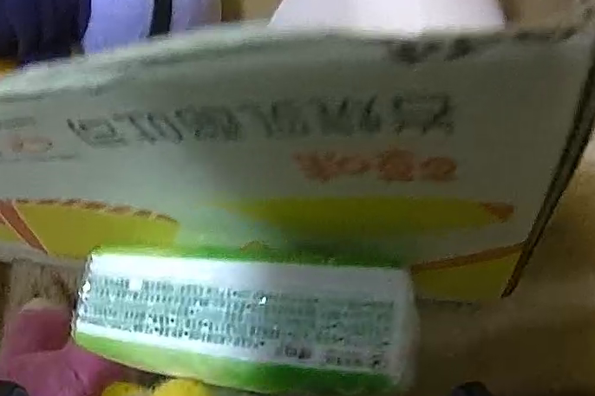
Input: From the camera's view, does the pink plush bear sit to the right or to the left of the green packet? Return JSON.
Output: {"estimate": "left"}
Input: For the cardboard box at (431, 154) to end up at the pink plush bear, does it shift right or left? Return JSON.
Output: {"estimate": "left"}
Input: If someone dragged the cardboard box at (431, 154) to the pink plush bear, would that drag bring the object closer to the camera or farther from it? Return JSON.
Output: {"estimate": "farther"}
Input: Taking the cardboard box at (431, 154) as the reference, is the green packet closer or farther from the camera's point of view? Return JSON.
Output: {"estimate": "farther"}
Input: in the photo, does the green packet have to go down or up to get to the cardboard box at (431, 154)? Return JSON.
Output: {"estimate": "up"}
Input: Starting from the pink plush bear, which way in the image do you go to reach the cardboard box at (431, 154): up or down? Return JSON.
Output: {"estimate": "up"}
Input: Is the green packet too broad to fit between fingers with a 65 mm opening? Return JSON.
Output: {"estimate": false}
